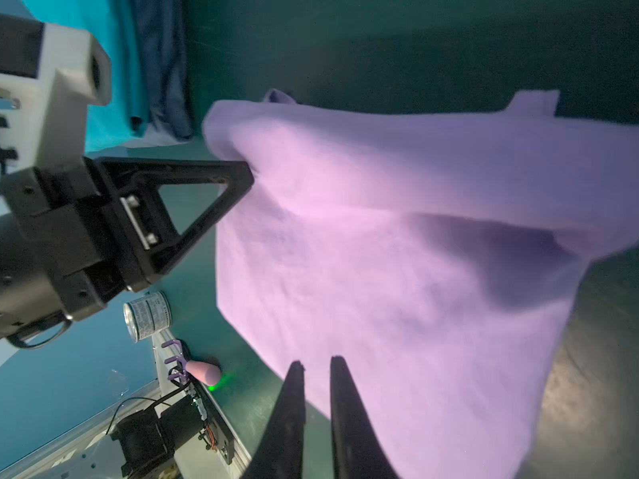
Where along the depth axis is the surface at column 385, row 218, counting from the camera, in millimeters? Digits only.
138
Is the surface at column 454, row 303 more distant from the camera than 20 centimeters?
No.
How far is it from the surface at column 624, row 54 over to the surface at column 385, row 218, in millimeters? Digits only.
95
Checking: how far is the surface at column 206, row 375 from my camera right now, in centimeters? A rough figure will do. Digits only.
41
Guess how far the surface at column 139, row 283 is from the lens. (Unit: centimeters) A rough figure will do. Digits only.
13
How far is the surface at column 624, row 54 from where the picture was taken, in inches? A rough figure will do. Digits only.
3
